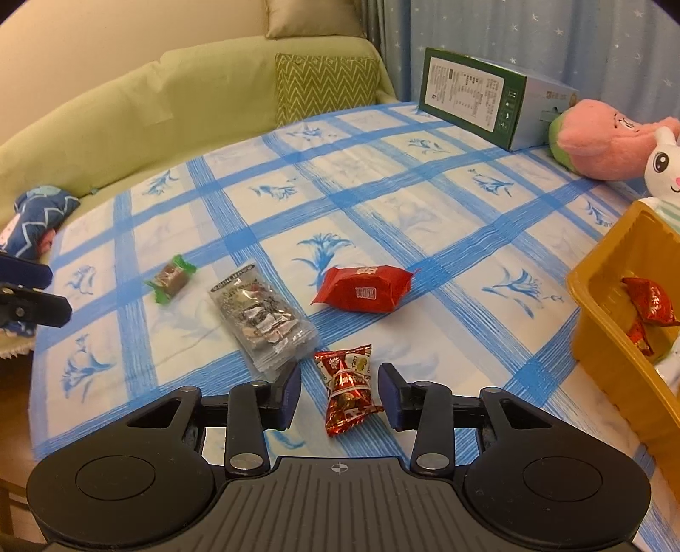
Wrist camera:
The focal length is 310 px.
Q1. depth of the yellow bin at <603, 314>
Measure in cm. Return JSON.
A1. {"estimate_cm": 13.1}

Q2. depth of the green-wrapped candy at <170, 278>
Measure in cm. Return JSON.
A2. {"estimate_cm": 22.8}

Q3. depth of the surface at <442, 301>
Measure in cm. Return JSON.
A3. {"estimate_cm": 22.4}

